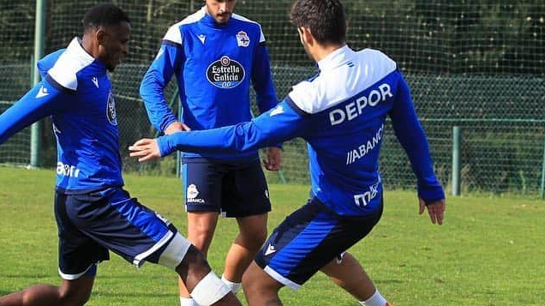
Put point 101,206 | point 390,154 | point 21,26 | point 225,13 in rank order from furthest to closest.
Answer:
1. point 21,26
2. point 390,154
3. point 225,13
4. point 101,206

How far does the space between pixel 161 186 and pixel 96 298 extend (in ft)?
66.2

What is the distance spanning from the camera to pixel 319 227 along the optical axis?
11119mm

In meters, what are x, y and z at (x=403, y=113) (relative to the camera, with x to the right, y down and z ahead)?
(0.66, -0.20, 11.25)

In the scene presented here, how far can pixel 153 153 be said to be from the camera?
1058 cm

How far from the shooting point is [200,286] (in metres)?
10.9

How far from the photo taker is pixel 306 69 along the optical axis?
142ft

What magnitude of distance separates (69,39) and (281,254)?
3861 cm

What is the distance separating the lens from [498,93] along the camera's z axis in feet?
135

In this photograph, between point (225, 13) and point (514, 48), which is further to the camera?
point (514, 48)

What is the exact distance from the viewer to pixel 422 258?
2139cm

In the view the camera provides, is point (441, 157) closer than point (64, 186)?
No

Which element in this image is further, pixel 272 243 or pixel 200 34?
pixel 200 34

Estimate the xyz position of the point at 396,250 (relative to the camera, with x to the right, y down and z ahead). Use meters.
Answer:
(1.25, 0.99, 22.36)

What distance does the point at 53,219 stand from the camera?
2639 cm

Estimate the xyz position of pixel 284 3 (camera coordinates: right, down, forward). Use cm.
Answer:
(26, -338, 4993)

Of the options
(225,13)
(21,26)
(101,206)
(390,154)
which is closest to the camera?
(101,206)

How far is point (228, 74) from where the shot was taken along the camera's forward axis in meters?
14.3

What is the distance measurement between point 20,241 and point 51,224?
2.94 metres

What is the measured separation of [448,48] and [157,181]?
11997 millimetres

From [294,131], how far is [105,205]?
1121 mm

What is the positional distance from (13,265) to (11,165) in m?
24.3

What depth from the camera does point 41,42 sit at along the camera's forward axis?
1679 inches
